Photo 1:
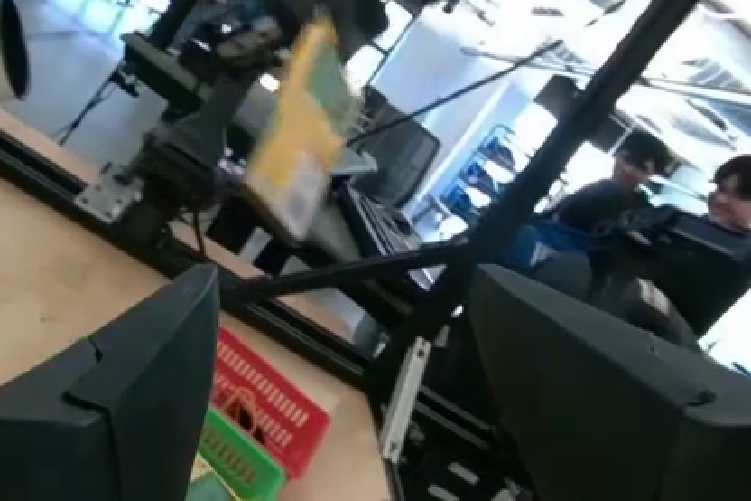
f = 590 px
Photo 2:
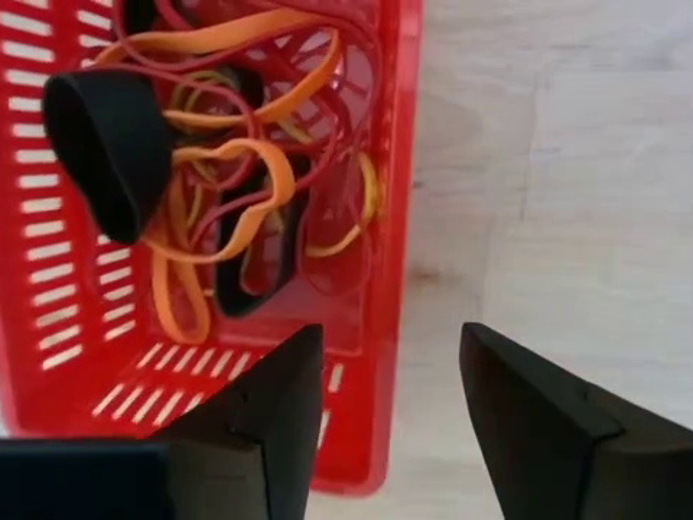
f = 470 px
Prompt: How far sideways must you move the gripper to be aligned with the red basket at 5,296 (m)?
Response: left by 0.107

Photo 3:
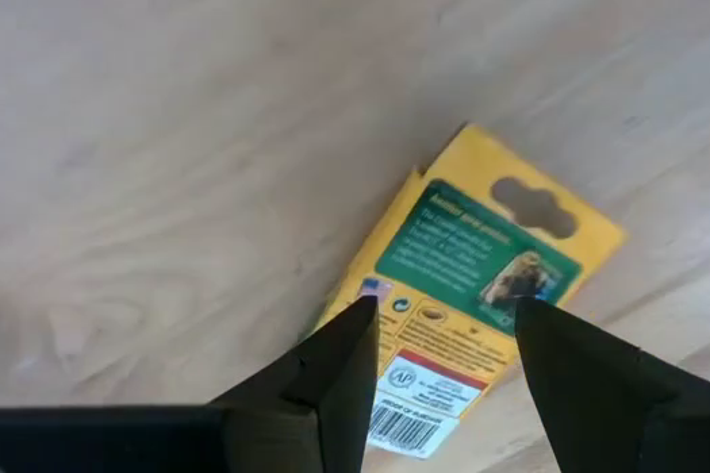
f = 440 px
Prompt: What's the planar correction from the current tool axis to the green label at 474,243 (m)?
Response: right by 0.009 / up by 0.008

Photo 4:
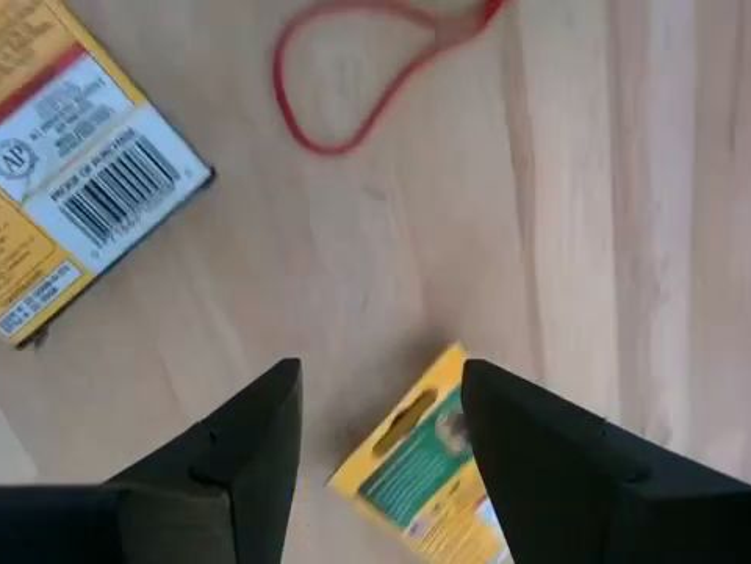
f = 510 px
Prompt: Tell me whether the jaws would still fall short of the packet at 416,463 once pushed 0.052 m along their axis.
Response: yes

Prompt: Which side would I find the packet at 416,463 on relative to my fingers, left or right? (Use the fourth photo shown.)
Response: right

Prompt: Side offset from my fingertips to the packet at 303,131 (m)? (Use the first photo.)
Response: left by 0.006

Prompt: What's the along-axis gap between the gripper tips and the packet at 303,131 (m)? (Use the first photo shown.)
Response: 0.202

